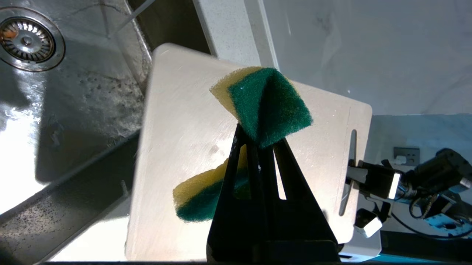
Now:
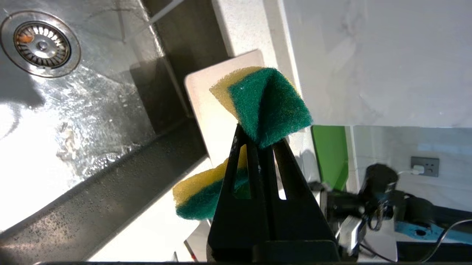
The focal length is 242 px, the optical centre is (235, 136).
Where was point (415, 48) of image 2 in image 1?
[385, 39]
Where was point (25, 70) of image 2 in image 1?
[10, 64]
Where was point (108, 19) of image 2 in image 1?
[92, 15]
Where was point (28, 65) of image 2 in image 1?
[13, 60]
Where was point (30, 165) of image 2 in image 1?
[16, 156]
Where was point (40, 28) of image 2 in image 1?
[24, 24]
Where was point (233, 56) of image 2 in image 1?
[214, 49]
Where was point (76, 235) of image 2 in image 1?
[61, 219]
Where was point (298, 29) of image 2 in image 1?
[277, 23]
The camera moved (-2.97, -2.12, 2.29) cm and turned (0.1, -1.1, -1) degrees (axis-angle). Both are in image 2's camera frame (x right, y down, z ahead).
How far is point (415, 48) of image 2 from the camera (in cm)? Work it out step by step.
Match in image 1: (385, 39)
Lens distortion: small
Corrected for the turn = (385, 39) rotated by (-0.1, 1.1, 1) degrees = (393, 41)
Parallax in x = 393 − 415 = -22 px
Pixels from centre = 393 − 235 = 158 px
Depth = (focal length × move right − pixels from centre × move ahead) ÷ parallax = (242 × (-2.97) − 158 × 2.29) ÷ (-22) = (-718.74 − 361.82) ÷ (-22) = -1080.56 ÷ (-22) = 49.1 cm
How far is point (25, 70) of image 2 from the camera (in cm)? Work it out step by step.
Match in image 1: (10, 64)
Lens distortion: small
Corrected for the turn = (10, 64) rotated by (-0.1, 1.1, 1) degrees = (20, 62)
Parallax in y = 62 − 70 = -8 px, too small to triangulate
Depth ≈ 42.6 cm
